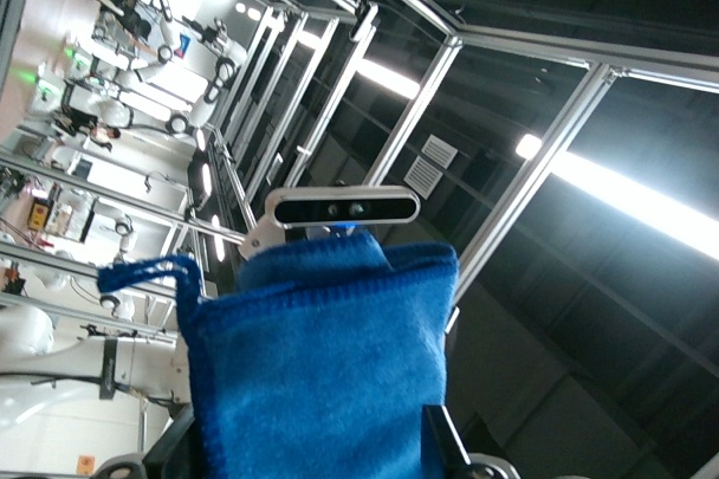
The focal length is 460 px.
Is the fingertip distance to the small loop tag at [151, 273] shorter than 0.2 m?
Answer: yes
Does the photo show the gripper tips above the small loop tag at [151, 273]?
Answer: no
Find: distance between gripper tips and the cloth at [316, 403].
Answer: 0.031 m
